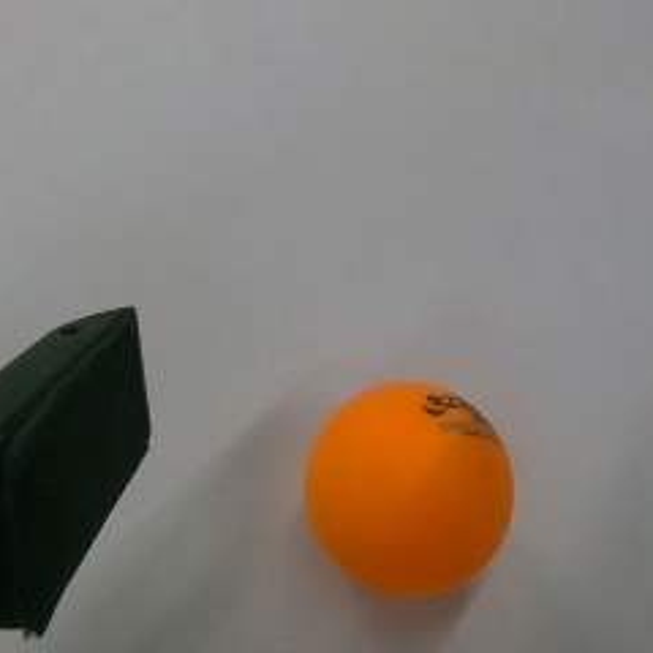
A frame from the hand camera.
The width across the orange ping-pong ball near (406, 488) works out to 3.8 centimetres.
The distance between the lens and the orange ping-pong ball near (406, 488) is 10.2 centimetres.
